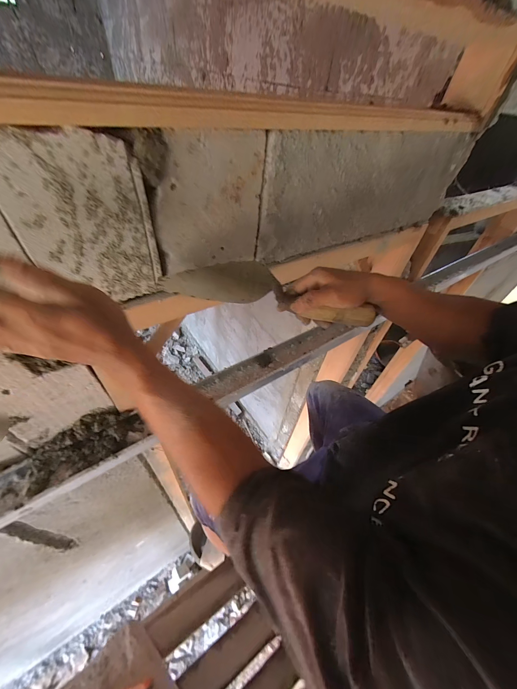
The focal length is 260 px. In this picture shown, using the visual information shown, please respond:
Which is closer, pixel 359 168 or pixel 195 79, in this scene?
pixel 359 168

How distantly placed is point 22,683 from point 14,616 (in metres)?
1.093

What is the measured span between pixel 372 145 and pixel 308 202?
0.476 feet

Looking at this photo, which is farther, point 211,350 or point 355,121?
point 211,350

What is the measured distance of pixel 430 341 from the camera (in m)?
0.371

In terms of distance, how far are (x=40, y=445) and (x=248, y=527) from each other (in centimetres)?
42.5

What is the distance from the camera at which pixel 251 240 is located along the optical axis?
43.5 centimetres

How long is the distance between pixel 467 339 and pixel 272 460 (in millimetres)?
2105

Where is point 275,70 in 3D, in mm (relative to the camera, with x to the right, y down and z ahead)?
(63, -1006, 948)

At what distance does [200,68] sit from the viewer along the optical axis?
131.0cm

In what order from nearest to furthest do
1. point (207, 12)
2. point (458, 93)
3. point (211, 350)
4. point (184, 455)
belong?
point (184, 455) → point (458, 93) → point (207, 12) → point (211, 350)

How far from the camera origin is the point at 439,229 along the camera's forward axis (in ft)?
2.677

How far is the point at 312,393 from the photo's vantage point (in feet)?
2.485

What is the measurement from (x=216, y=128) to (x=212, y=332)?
91.37 inches

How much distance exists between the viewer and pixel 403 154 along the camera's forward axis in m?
0.497

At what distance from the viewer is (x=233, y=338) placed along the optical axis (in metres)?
2.143

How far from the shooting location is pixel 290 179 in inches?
15.25

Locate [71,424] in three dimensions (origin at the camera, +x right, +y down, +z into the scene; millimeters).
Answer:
(-328, 140, 453)

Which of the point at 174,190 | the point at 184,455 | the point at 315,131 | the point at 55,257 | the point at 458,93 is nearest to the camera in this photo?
the point at 184,455

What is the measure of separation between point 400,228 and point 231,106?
1.802 ft

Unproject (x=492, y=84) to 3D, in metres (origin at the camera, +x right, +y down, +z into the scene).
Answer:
(0.479, -0.535, 0.531)

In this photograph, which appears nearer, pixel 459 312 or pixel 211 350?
pixel 459 312

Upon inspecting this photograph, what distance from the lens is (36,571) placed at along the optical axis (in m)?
0.718
